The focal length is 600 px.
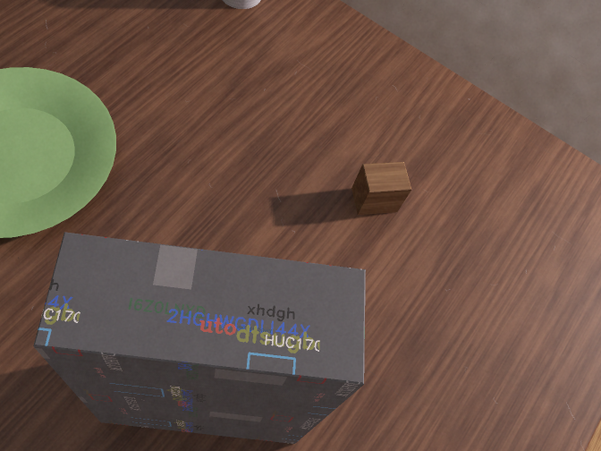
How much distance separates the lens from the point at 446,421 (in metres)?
0.535

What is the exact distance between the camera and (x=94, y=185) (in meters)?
0.567

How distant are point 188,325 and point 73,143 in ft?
1.219

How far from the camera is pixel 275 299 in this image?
31.2cm

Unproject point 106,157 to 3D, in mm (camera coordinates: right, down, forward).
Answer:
(-192, -68, 583)

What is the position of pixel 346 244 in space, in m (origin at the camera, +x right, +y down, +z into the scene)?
(0.045, 0.019, 0.599)

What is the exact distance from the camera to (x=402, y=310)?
0.577 m

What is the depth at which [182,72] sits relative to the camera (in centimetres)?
66.5

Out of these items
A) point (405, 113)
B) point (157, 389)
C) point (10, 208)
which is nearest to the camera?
point (157, 389)

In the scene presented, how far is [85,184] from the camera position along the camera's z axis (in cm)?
56.9

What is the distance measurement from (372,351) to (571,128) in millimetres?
537

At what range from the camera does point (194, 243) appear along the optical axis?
0.574m

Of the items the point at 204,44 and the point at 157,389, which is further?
the point at 204,44

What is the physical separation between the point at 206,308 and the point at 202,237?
0.280 metres

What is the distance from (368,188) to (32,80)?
14.38 inches

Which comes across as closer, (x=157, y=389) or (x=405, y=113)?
(x=157, y=389)

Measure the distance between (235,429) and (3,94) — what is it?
41.6cm

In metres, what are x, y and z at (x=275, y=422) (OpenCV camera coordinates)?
(-0.017, 0.138, 0.420)

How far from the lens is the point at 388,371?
54.7cm

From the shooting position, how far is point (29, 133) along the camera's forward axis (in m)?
0.595

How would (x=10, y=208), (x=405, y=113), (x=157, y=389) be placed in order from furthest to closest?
1. (x=405, y=113)
2. (x=10, y=208)
3. (x=157, y=389)

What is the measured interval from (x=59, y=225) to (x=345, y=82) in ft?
1.154
